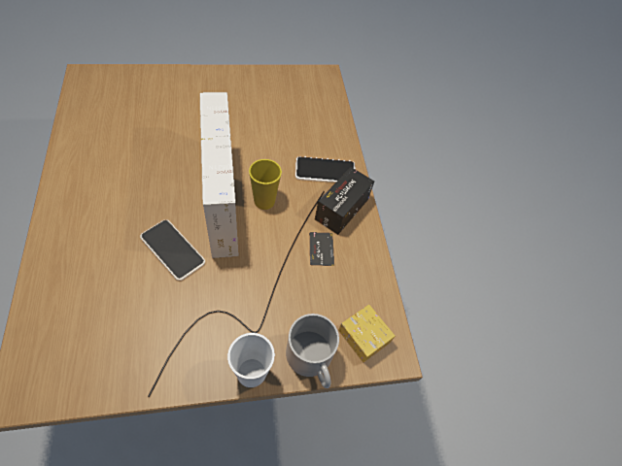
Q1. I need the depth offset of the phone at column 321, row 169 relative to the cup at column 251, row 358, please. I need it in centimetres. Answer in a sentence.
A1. Measured from the camera, the phone at column 321, row 169 sits behind the cup at column 251, row 358 by 27 cm.

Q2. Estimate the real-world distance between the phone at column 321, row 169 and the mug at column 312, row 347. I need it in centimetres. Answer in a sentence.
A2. The direct distance between the phone at column 321, row 169 and the mug at column 312, row 347 works out to 45 cm.

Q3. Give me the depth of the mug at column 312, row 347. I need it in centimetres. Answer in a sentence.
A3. Seen from the camera, the mug at column 312, row 347 lies at a depth of 86 cm.

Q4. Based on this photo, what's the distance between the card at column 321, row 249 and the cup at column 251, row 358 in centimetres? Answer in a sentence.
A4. The segment joining the card at column 321, row 249 and the cup at column 251, row 358 has a length of 29 cm.

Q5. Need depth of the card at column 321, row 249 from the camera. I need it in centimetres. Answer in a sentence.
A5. The card at column 321, row 249 lies at roughly 99 cm from the camera.

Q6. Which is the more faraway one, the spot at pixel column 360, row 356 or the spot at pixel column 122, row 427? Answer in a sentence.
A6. Between the spot at pixel column 360, row 356 and the spot at pixel column 122, row 427, the more distant from the lens is the spot at pixel column 122, row 427.

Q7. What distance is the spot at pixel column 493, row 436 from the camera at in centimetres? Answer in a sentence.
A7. The spot at pixel column 493, row 436 is at a depth of 147 cm.

